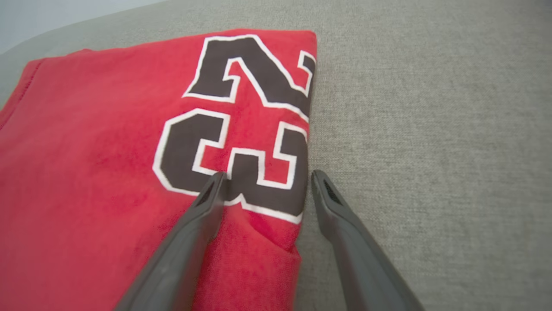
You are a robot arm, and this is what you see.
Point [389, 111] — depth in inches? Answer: 4.4 in
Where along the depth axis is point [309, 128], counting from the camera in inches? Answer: 4.5 in
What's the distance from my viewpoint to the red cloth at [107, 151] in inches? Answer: 4.2 in
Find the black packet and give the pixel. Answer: Black packet not visible
